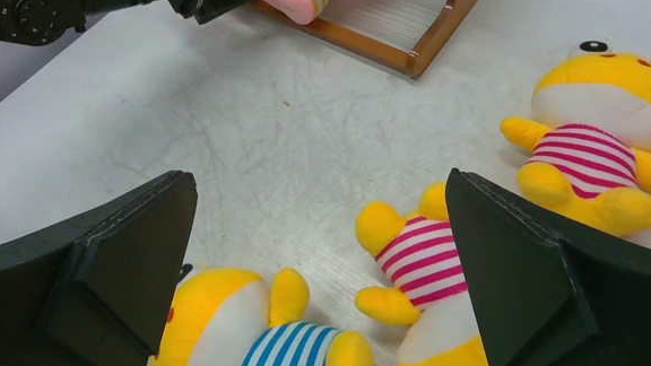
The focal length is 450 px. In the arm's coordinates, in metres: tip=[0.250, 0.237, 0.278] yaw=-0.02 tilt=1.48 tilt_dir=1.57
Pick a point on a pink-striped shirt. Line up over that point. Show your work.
Pink-striped shirt: pixel (422, 263)
Spot straight below the gripper: (386, 314)
Gap right in the picture: about 0.030 m
Gap up in the picture: about 0.031 m
Picture right, in the arm's axes = (cos(yaw), sin(yaw)) = (cos(-0.02), sin(-0.02)) = (1.000, -0.020)
Picture up, in the arm's axes = (-sin(yaw), cos(yaw)) = (0.020, 1.000)
Move = gap right * picture right + gap up * picture up = 0.030 * (1.000, -0.020) + 0.031 * (0.020, 1.000) = (0.031, 0.030) m
Target = tip + move = (0.250, 0.237) + (0.031, 0.030) = (0.281, 0.267) m
Distance to move = sqrt(0.031^2 + 0.030^2) = 0.043 m
Lined up to begin with (within 0.02 m)? 0.043 >= 0.02, so no
